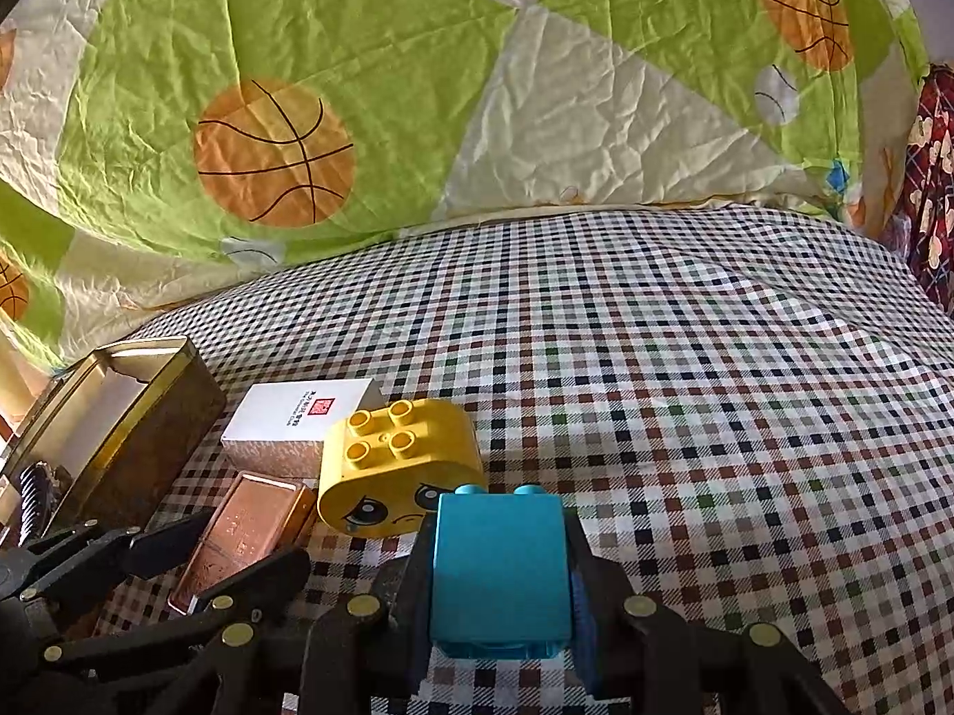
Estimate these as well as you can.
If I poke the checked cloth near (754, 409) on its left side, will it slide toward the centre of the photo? no
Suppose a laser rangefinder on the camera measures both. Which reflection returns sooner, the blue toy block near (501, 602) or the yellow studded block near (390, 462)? the blue toy block
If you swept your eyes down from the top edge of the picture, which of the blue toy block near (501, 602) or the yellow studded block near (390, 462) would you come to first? the yellow studded block
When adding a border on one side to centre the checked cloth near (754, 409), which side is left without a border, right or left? left
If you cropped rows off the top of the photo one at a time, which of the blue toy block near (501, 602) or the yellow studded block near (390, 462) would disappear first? the yellow studded block
